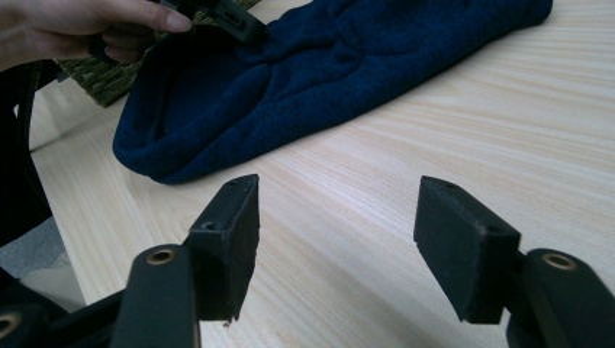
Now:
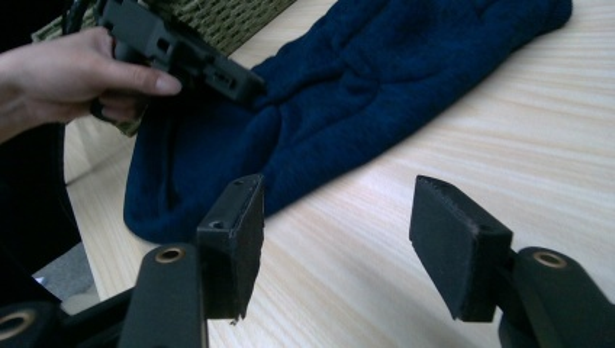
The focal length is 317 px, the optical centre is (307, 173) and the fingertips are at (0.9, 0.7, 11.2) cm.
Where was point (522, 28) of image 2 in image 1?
[500, 18]
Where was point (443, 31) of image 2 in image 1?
[430, 12]
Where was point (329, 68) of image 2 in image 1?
[324, 36]
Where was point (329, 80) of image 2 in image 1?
[322, 47]
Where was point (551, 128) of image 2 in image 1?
[523, 107]
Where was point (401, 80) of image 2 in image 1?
[383, 53]
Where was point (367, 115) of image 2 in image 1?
[348, 81]
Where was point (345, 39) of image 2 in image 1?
[340, 9]
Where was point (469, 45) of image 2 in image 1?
[449, 27]
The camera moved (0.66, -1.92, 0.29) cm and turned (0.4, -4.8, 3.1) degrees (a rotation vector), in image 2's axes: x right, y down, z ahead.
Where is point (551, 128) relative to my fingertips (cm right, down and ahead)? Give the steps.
Match in image 1: (523, 107)
Lens distortion: small
Without the rotation = (523, 107) rotated by (-0.4, 4.8, -3.1) degrees = (560, 92)
Disparity in y = 92 - 128 = -36 px
Pixels from centre = 92 - 173 = -81 px
Depth = (focal length · move down - pixels from centre · move ahead) / disparity = (317 · (-1.92) - (-81) · 0.29) / (-36) = (-608.64 - (-23.49)) / (-36) = -585.15 / (-36) = 16.3 cm
Right of the camera ≈ 12.8 cm
Down from the camera ≈ -2.4 cm
Offset = (right, down, depth) - fingertips = (12.8, -2.4, 16.3) - (0.9, 0.7, 11.2) = (11.9, -3.1, 5.1) cm
Would closing now pinch that exact spot? no
